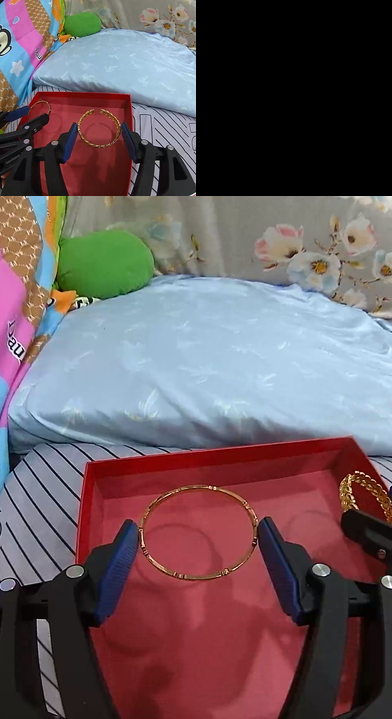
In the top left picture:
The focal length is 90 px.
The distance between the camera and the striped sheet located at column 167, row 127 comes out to 161 millimeters.
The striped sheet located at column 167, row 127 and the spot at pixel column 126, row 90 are 134 millimeters apart.
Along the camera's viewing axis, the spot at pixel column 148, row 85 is 215 millimeters out.
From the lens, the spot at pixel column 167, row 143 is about 137 millimeters away.
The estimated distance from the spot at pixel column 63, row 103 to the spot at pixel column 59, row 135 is 84 millimeters.
